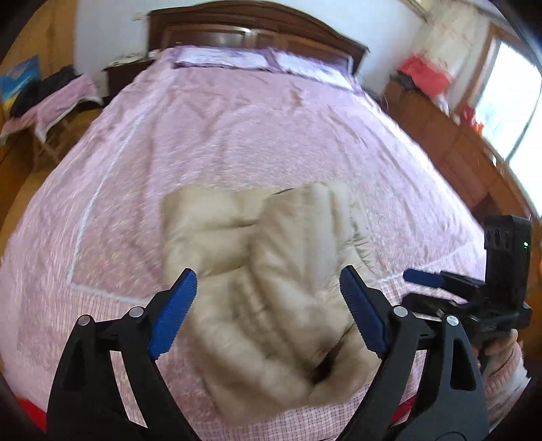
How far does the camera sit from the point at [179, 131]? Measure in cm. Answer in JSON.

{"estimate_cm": 48}

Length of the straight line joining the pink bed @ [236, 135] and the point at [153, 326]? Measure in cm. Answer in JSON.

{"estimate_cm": 51}

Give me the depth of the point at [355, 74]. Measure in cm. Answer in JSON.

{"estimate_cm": 157}

